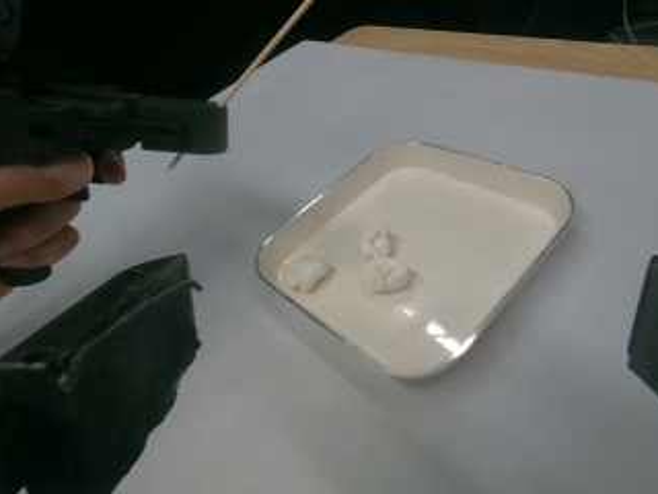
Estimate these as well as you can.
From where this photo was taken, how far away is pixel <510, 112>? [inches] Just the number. 13.4
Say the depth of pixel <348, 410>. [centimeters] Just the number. 21.1
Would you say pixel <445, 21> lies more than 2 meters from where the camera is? nope
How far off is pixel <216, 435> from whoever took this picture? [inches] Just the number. 8.9
